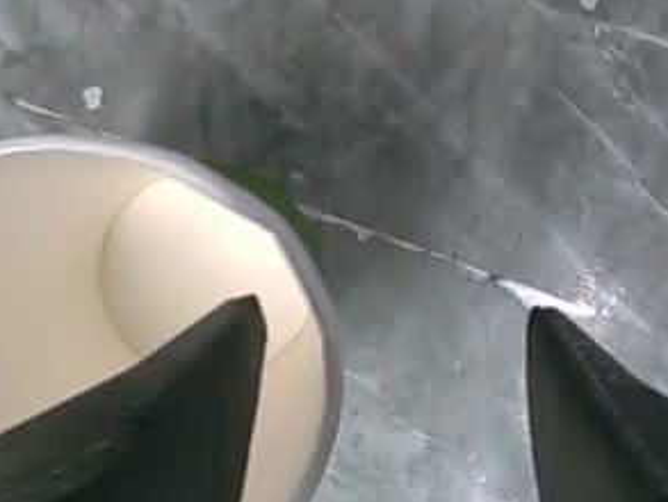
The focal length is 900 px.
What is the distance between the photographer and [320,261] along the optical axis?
260mm

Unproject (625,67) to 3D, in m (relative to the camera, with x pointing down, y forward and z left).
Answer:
(-0.052, 0.244, -0.083)

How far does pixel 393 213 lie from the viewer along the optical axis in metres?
0.256

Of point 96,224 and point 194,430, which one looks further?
point 96,224

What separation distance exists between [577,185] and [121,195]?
12.6 centimetres

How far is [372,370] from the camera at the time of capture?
263 millimetres

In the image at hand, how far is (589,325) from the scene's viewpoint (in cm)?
25.6

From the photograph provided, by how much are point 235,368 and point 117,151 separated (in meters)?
0.040

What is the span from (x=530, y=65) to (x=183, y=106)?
99mm

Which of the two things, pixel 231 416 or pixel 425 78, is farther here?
pixel 425 78

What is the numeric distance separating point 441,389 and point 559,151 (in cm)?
7.7

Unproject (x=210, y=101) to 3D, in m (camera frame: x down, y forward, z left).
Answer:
(-0.042, 0.256, 0.034)

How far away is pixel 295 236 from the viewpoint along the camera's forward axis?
15.2 cm

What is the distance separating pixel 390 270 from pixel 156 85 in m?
0.084

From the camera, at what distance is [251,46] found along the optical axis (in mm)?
252

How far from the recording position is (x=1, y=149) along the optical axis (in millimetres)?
148

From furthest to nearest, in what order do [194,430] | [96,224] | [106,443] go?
[96,224] → [194,430] → [106,443]

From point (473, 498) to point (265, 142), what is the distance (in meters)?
0.122

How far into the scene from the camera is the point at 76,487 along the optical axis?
0.081 meters

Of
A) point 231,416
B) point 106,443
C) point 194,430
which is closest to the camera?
point 106,443

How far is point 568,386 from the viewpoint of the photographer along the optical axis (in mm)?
118

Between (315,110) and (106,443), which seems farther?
(315,110)

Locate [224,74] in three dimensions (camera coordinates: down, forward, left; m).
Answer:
(-0.050, 0.254, 0.030)
